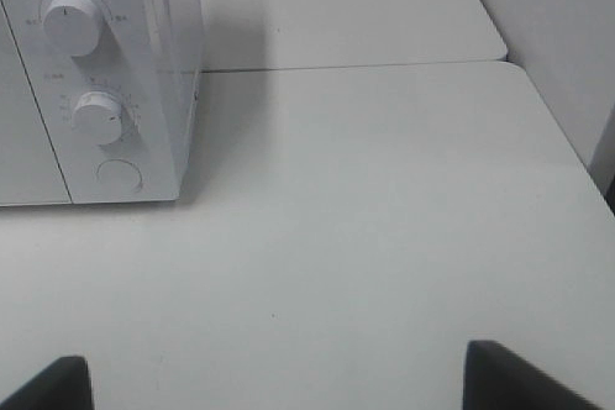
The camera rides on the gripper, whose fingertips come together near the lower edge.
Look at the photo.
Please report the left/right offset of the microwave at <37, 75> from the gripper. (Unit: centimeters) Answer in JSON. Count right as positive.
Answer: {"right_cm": -16.0}
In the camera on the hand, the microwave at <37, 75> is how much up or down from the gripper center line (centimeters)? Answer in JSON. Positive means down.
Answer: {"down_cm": -1.6}
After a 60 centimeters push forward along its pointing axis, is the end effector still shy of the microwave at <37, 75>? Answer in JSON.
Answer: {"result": false}
